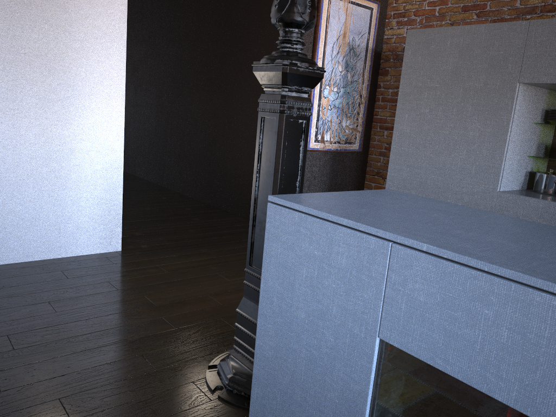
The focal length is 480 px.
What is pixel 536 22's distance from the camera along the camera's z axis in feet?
9.92

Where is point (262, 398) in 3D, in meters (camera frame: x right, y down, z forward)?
(-0.05, 0.62, 1.60)

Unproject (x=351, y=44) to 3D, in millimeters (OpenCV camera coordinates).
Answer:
(675, -1542, 4450)

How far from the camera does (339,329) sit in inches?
51.5

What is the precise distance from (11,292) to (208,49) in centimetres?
348

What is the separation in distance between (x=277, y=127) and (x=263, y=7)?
3164 mm

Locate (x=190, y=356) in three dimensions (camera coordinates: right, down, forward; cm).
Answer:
(-39, 64, 214)

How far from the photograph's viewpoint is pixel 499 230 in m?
1.30

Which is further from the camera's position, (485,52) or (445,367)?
(485,52)

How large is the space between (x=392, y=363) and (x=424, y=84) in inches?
115

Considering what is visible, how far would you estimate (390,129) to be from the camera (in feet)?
15.7

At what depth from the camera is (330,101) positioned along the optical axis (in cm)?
444

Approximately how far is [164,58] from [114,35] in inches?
117

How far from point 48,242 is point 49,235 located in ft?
0.16

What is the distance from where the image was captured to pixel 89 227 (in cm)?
333

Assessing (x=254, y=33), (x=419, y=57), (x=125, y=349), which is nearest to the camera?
(x=125, y=349)

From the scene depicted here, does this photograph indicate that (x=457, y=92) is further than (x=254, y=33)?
No

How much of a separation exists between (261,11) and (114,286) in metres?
2.94

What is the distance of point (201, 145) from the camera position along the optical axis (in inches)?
215

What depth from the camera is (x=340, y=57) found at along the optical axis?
4402mm

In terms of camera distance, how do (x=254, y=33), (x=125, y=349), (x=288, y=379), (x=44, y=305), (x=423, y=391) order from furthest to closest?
(x=254, y=33) > (x=44, y=305) > (x=125, y=349) > (x=288, y=379) > (x=423, y=391)

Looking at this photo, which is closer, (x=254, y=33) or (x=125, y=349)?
(x=125, y=349)

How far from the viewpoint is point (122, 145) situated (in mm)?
3352
